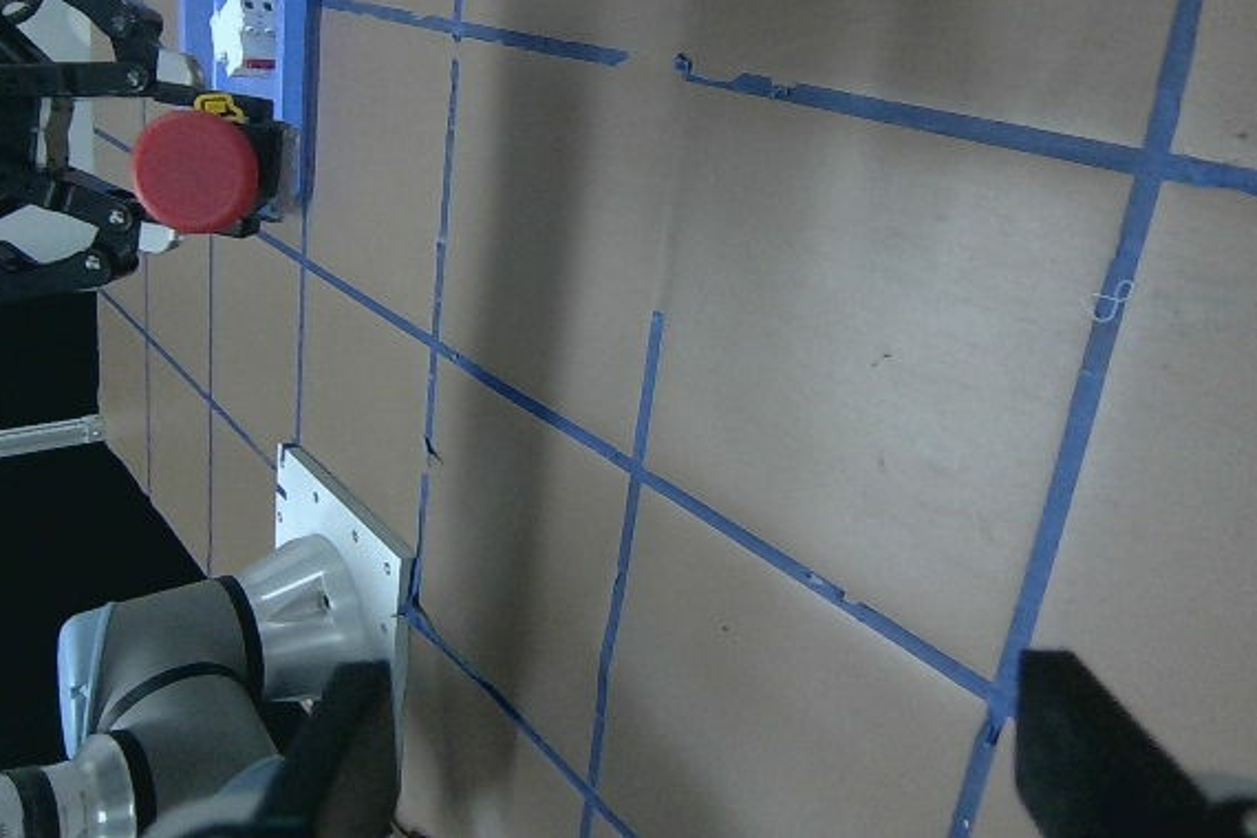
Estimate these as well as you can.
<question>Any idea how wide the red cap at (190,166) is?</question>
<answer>I'd say 4.3 cm.</answer>
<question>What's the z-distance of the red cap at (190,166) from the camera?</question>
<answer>Around 36.1 cm.</answer>
